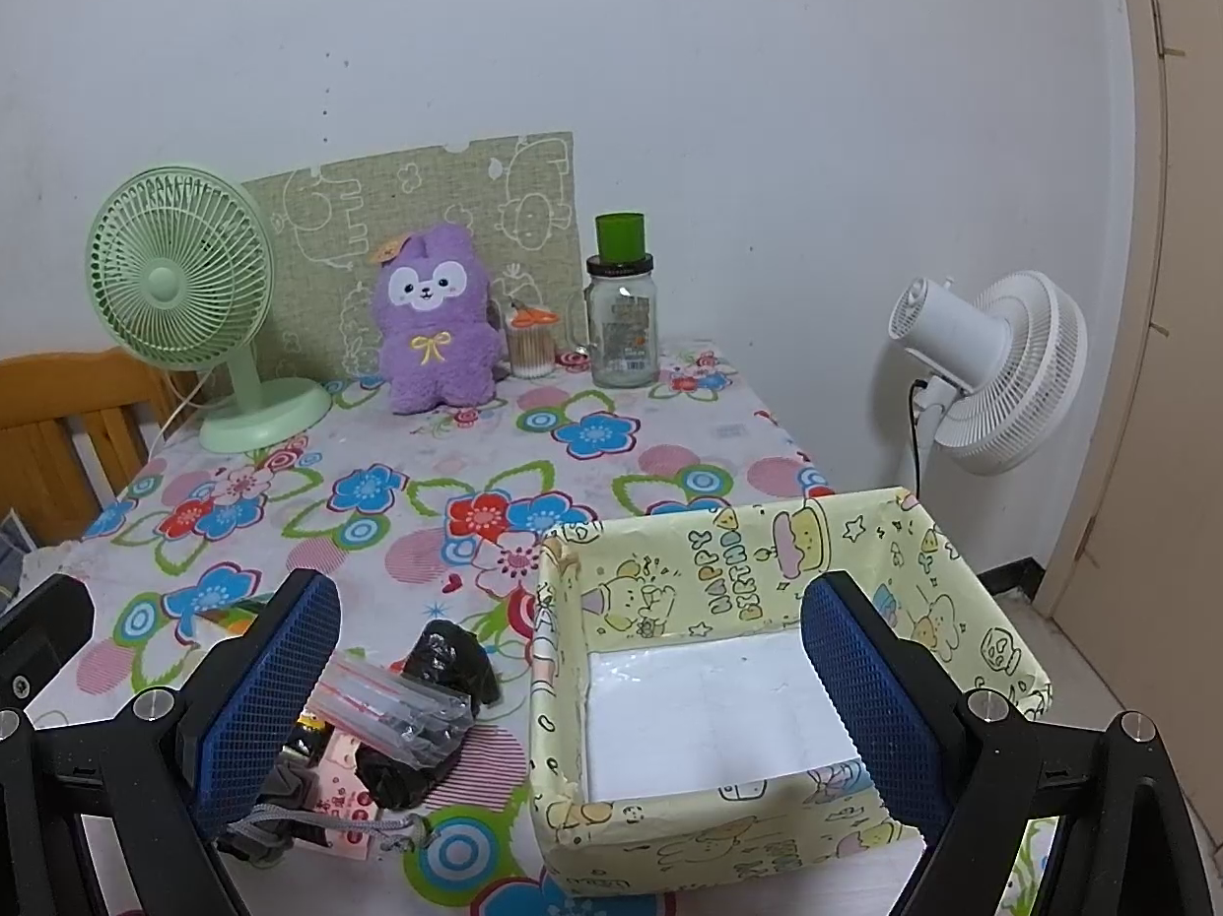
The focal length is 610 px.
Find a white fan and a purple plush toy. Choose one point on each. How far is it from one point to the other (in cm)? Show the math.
White fan: at (1008, 354), depth ≈ 62.5 cm
Purple plush toy: at (428, 305), depth ≈ 65.0 cm
Offset in the image plane ≈ 71.7 cm
Depth offset = 65.0 - 62.5 = 2.5 cm
Distance = √(offset in the image plane² + depth offset²) = √(71.7² + 2.5²) = 71.7 cm
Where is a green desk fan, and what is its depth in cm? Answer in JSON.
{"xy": [176, 247], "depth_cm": 47.6}
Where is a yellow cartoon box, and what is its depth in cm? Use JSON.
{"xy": [729, 571], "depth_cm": 29.7}
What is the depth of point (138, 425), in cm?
77.1
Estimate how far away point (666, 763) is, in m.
0.257
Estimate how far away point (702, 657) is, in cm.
31.2
